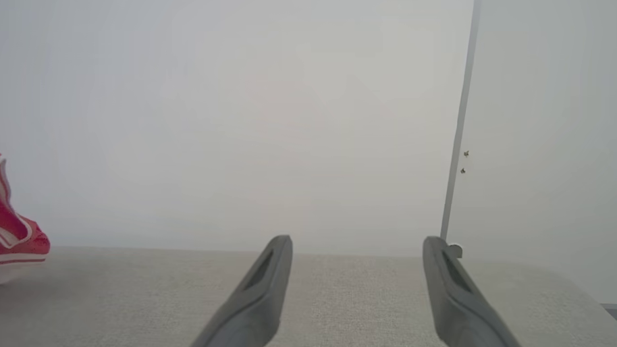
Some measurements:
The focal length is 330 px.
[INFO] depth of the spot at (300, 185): 66.7 centimeters
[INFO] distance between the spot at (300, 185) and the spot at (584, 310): 49.2 centimeters
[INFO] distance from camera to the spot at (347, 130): 62.5 centimeters
